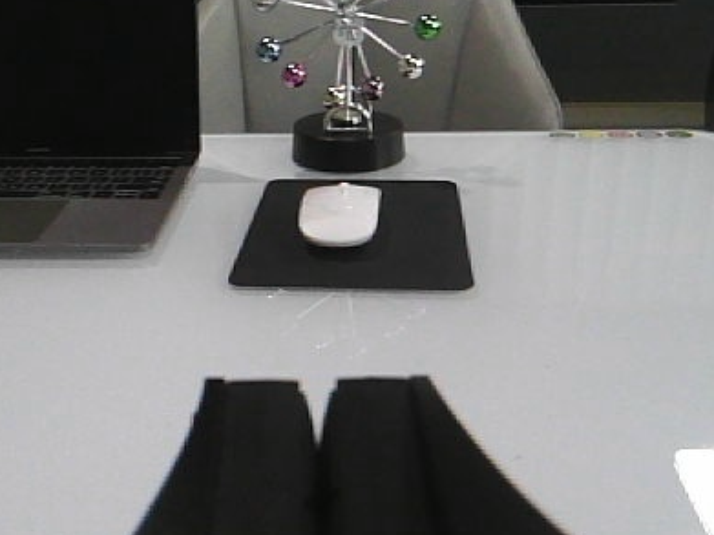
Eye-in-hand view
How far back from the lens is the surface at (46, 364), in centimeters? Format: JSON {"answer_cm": 50.8}
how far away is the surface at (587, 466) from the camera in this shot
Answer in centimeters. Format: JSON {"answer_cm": 43.0}
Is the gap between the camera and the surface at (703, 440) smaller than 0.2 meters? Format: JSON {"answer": false}
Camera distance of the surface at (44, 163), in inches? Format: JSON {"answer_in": 31.4}
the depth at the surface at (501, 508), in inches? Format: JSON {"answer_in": 3.6}
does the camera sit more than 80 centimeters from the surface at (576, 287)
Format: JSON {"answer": false}
